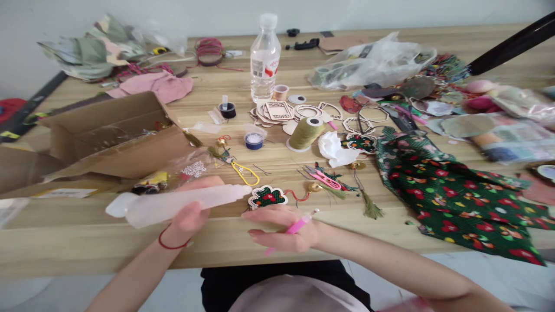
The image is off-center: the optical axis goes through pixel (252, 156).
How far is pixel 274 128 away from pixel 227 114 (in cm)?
15.2

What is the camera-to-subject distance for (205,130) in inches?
15.24

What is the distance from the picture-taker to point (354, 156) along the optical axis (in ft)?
1.004

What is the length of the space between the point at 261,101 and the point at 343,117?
0.251 meters

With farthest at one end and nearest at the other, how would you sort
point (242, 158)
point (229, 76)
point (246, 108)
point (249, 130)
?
point (229, 76) → point (246, 108) → point (242, 158) → point (249, 130)

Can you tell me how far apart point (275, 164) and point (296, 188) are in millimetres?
85

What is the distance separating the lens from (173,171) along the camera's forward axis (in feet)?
1.069

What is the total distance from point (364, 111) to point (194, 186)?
52.9 centimetres

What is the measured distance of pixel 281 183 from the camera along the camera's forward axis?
1.007 feet

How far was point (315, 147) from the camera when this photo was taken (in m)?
0.347

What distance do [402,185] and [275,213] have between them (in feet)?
1.057

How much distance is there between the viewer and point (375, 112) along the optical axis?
0.408m

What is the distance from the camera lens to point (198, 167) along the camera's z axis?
32.9 cm

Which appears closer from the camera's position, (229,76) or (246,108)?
(246,108)

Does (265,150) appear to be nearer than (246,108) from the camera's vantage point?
Yes

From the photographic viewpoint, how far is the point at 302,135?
28.4cm

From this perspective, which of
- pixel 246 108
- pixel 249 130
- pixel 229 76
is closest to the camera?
pixel 249 130

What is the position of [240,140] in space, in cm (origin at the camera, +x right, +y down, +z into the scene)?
(-3.4, -5.9, 37.0)

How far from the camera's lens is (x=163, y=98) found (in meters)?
0.430

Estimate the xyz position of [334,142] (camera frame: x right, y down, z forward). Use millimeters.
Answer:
(194, -44, 322)

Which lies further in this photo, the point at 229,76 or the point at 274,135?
the point at 229,76

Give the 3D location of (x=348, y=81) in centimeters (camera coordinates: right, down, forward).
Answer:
(31.7, -32.9, 44.6)

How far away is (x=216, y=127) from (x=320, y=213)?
1.234 feet
